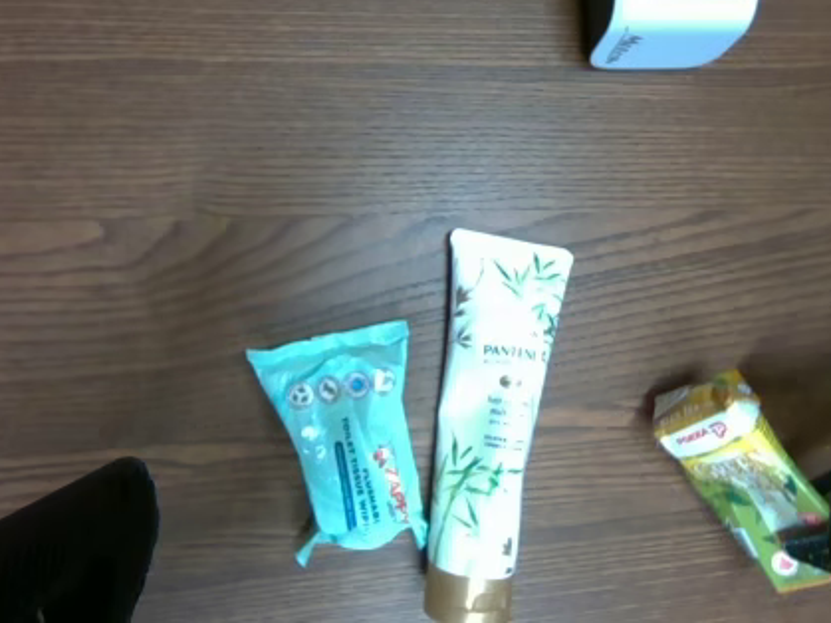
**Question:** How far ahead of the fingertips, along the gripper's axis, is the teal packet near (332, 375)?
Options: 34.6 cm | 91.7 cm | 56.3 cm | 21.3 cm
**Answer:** 21.3 cm

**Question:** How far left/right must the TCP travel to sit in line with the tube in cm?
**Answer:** 1.5 cm right

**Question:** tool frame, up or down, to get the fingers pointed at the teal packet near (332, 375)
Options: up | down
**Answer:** down

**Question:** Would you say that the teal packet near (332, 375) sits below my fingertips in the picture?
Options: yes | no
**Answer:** no

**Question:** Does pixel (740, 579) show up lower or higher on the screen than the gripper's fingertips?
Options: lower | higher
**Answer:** lower

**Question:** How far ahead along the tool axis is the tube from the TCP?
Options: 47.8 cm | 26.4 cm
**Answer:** 26.4 cm

